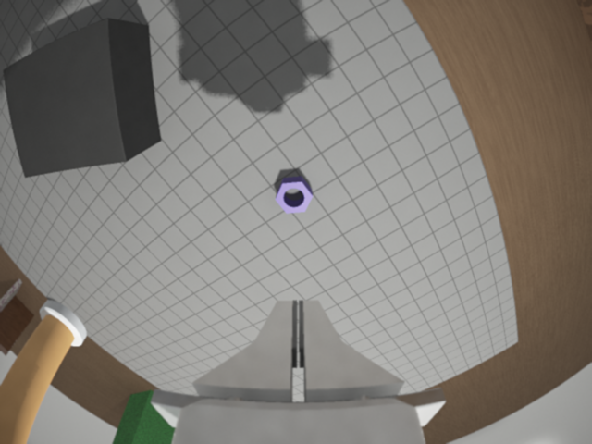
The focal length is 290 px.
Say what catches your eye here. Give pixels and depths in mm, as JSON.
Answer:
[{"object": "nut", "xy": [292, 203], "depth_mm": 237}, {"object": "box", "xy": [84, 99], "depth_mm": 146}]

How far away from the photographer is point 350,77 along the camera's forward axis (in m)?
0.193

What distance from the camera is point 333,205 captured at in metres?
0.245

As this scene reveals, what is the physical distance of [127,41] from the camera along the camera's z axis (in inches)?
5.82

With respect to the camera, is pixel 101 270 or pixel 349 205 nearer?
pixel 349 205

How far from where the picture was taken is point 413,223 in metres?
0.252

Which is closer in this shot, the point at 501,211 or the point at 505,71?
the point at 505,71

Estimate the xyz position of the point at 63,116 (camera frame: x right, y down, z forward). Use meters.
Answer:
(-0.165, -0.075, 0.150)

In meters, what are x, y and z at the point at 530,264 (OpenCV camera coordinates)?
(1.345, 0.241, 1.275)

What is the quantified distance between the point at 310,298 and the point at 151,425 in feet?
8.257

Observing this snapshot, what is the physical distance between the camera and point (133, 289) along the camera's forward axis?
0.303 meters

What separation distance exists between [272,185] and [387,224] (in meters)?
0.108

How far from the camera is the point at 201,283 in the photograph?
0.961 feet

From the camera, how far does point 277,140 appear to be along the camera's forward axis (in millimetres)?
219

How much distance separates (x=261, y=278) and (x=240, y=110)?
6.41 inches

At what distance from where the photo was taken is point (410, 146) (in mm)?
217

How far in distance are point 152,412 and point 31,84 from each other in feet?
8.718
